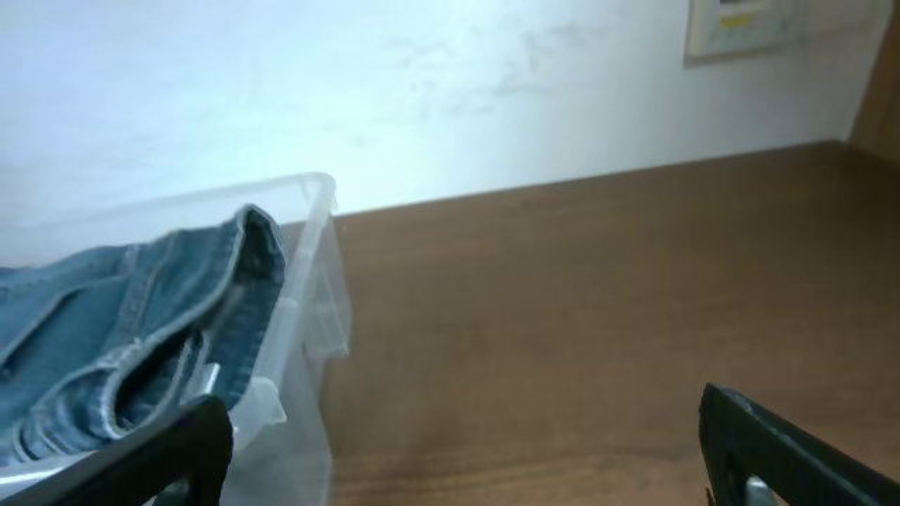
* **distance, fingertips to the jeans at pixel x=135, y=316:** 10.5 in.
